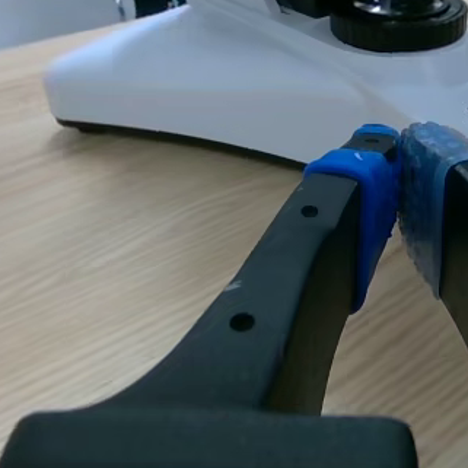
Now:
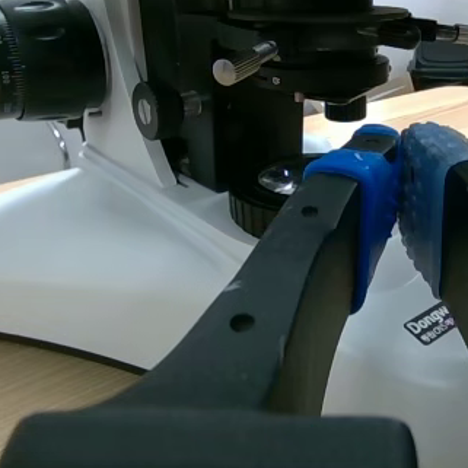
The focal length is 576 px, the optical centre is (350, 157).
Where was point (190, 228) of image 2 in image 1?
[300, 44]
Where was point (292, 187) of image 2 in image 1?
[382, 9]
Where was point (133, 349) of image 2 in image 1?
[258, 136]
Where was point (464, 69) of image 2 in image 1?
out of view
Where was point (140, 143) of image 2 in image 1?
out of view
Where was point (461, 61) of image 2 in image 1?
out of view
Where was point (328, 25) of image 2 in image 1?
out of view
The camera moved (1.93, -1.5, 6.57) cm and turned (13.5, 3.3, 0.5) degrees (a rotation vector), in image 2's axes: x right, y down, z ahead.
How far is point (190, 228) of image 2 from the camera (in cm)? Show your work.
Same point in image 1: (300, 44)
Lens distortion: small
Corrected for the turn = (300, 44) rotated by (-13.5, -3.3, -0.5) degrees = (267, 181)
Parallax in x = 267 − 190 = 77 px
Pixels from centre = 267 − 350 = -83 px
Depth = (focal length × move right − pixels from centre × move ahead) ÷ parallax = (576 × 1.93 − (-83) × 6.57) ÷ 77 = (1111.68 − (-545.31)) ÷ 77 = 1656.99 ÷ 77 = 21.5 cm
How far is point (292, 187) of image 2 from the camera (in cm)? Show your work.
Same point in image 1: (382, 9)
Lens distortion: small
Corrected for the turn = (382, 9) rotated by (-13.5, -3.3, -0.5) degrees = (347, 148)
Parallax in x = 347 − 292 = 55 px
Pixels from centre = 347 − 350 = -3 px
Depth = (focal length × move right − pixels from centre × move ahead) ÷ parallax = (576 × 1.93 − (-3) × 6.57) ÷ 55 = (1111.68 − (-19.71)) ÷ 55 = 1131.39 ÷ 55 = 20.6 cm
